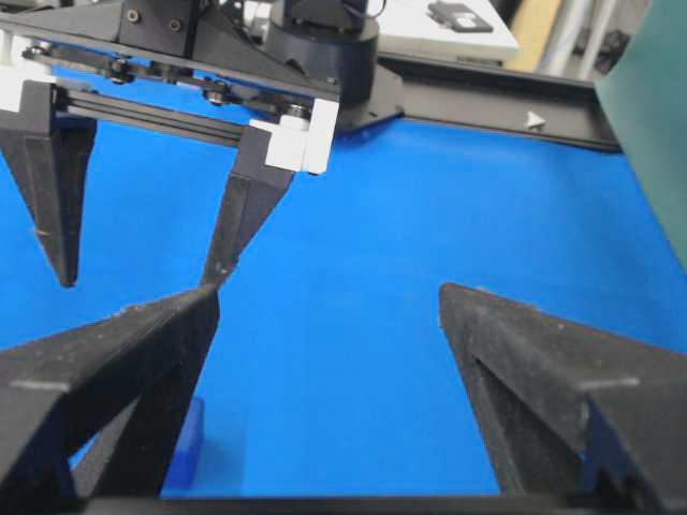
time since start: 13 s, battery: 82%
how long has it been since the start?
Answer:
13 seconds
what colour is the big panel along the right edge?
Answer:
dull green
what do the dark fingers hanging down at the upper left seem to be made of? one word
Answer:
plastic
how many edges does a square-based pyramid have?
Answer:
eight edges
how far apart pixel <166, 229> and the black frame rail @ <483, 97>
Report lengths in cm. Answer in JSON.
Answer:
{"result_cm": 44.9}
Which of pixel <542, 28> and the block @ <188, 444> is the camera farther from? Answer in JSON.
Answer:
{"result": "pixel <542, 28>"}
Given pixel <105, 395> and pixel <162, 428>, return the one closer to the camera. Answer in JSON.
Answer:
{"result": "pixel <105, 395>"}
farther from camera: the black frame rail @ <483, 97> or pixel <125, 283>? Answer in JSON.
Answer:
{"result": "black frame rail @ <483, 97>"}
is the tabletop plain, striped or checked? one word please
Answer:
plain
